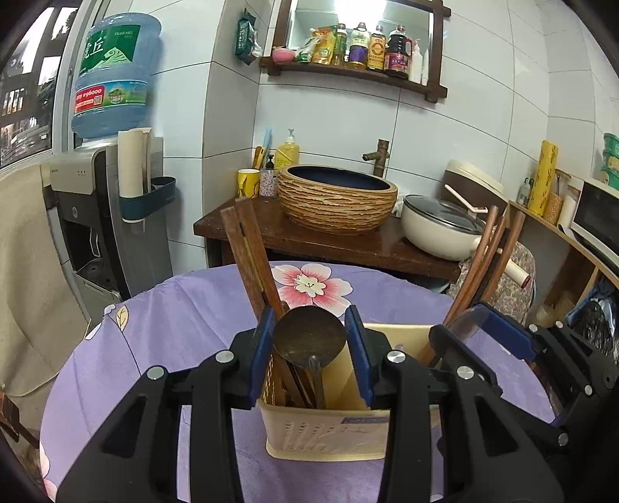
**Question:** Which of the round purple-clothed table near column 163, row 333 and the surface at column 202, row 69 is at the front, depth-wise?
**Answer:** round purple-clothed table near column 163, row 333

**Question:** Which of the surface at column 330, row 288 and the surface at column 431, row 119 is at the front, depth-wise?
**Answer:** surface at column 330, row 288

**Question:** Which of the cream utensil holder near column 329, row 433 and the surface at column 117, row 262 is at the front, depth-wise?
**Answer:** cream utensil holder near column 329, row 433

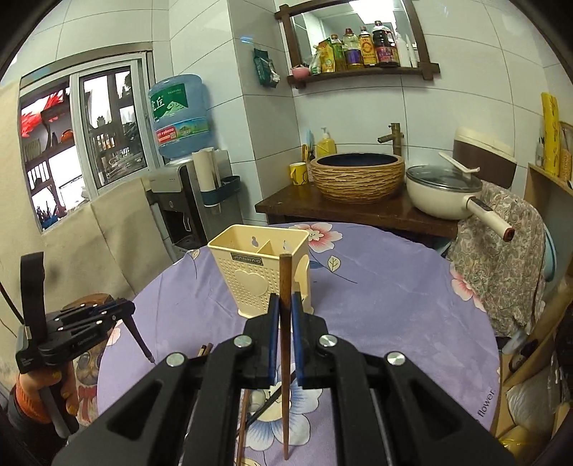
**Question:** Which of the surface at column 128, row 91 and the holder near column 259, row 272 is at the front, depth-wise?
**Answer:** holder near column 259, row 272

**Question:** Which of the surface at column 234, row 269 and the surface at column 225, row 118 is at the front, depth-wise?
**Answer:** surface at column 234, row 269

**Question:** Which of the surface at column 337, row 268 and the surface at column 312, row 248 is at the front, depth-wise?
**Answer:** surface at column 337, row 268

